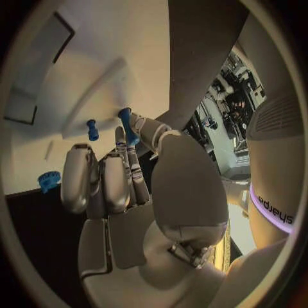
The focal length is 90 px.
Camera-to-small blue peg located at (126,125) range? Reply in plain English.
The camera sees the small blue peg located at (126,125) at a depth of 4.6 in.
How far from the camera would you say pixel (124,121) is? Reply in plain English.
The depth of pixel (124,121) is 4.6 in.
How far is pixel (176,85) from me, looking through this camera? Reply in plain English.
The z-distance from the camera to pixel (176,85) is 5.5 in.
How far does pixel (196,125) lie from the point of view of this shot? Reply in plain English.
Pixel (196,125) appears at a camera distance of 20.9 in.
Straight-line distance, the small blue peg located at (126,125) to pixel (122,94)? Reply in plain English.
Measured point to point, the small blue peg located at (126,125) and pixel (122,94) are 1.4 in apart.
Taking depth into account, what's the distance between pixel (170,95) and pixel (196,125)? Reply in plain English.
The 3D distance between pixel (170,95) and pixel (196,125) comes to 18.0 in.
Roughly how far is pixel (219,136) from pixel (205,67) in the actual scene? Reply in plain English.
The distance of pixel (219,136) from pixel (205,67) is about 117.1 in.
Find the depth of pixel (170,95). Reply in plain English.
The depth of pixel (170,95) is 6.3 in.
